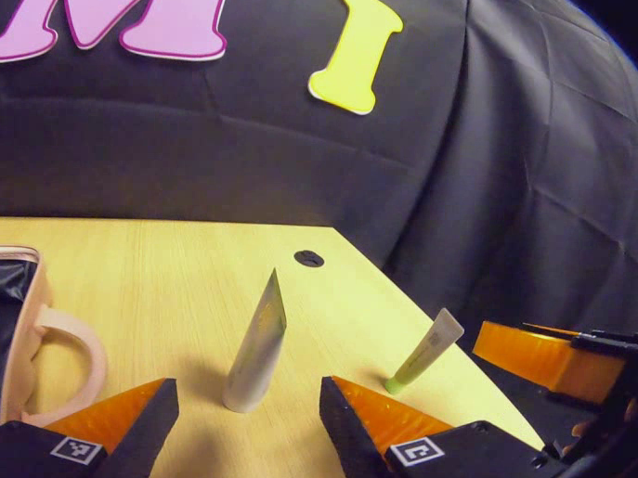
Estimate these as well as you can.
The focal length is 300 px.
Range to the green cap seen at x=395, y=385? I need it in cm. 29.6 cm
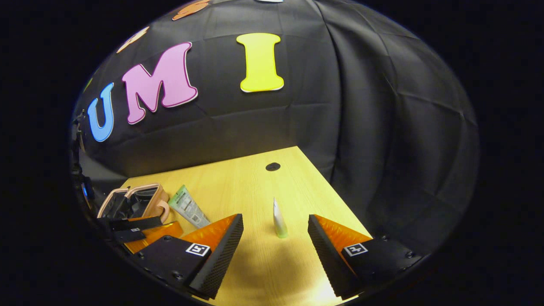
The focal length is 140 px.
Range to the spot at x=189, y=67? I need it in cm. 33.1 cm
